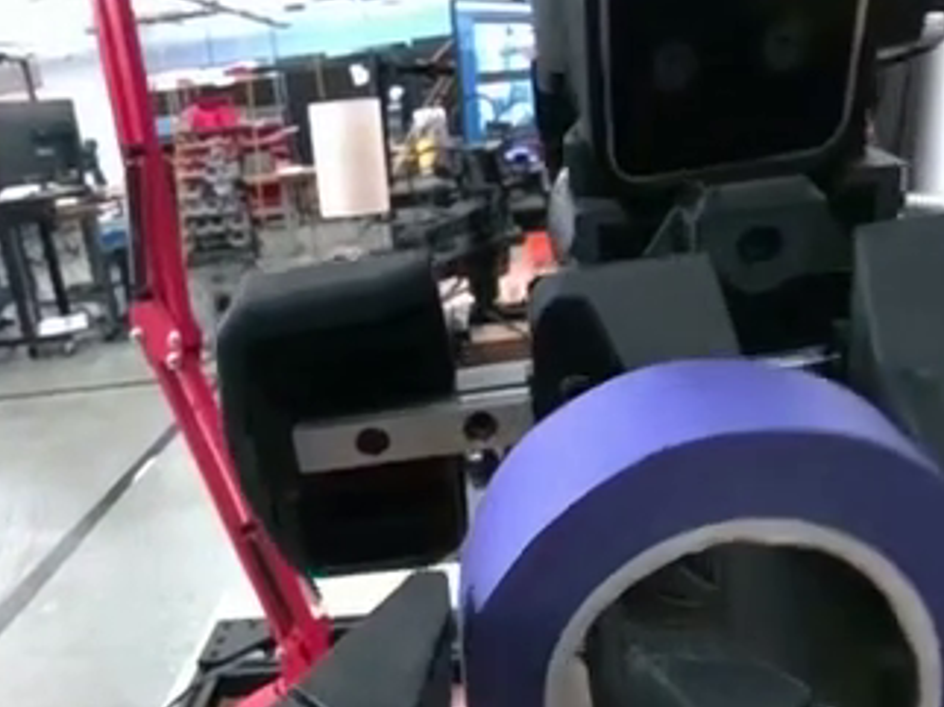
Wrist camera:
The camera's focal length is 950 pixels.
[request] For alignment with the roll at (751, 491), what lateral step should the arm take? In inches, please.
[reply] right 0.8
